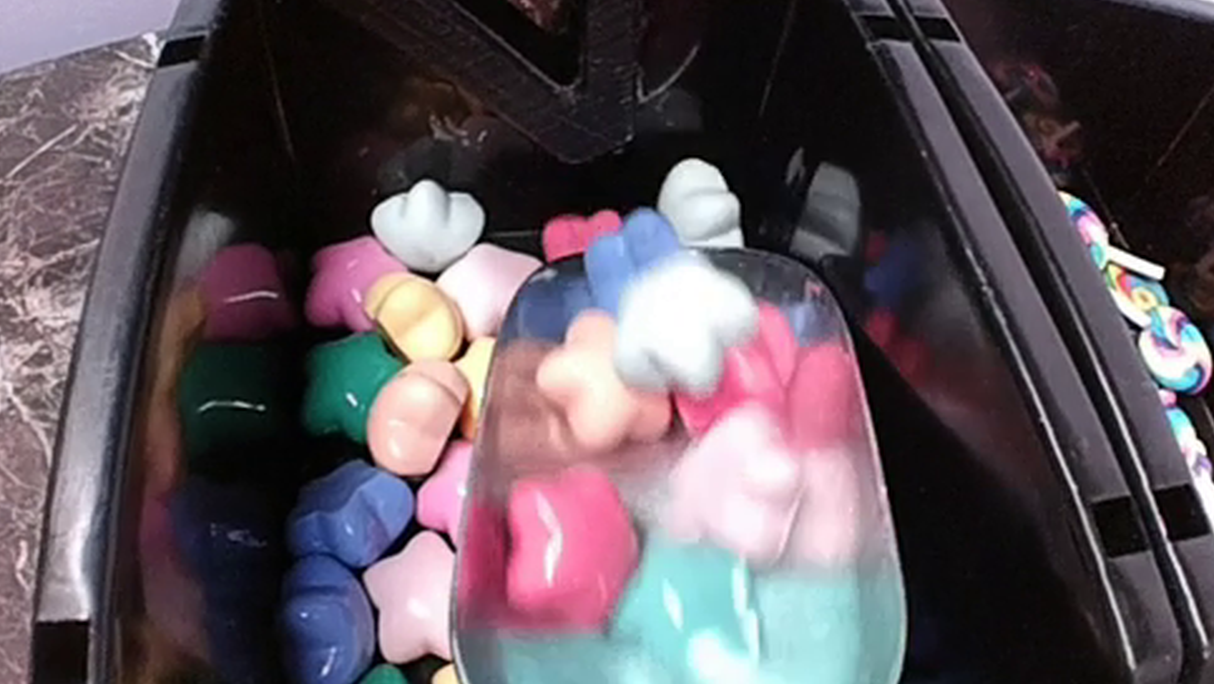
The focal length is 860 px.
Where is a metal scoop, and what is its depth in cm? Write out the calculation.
Position in the image: (735, 680)
Edge pixels: (453, 641), (903, 641)
Apparent span = 903 − 453 = 450 px
Physical span ≈ 5.5 cm
Depth = focal length × physical span ÷ apparent span = 860 × 5.5 ÷ 450 = 10.5 cm
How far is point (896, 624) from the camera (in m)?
0.102
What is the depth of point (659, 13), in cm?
14.9
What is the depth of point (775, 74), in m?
0.163
